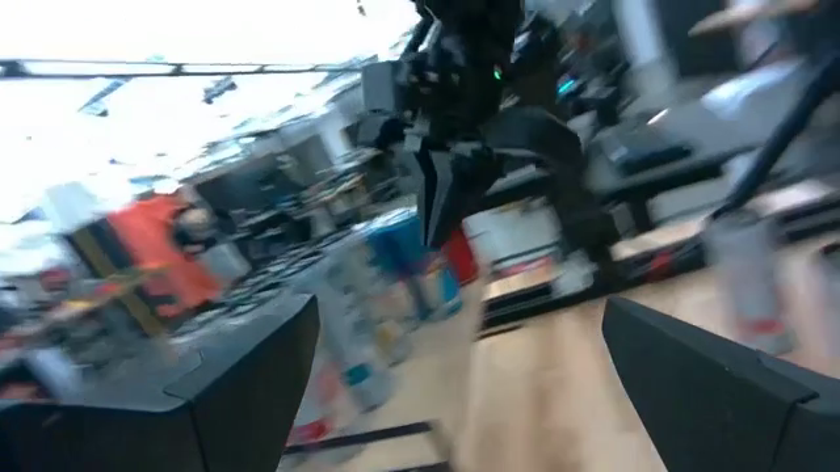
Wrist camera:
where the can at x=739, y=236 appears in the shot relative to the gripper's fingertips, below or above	above
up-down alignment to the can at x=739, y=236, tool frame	down by 8.2cm
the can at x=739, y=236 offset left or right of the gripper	right by 29.8cm
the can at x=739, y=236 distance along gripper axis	29.3cm
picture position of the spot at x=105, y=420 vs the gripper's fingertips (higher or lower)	lower
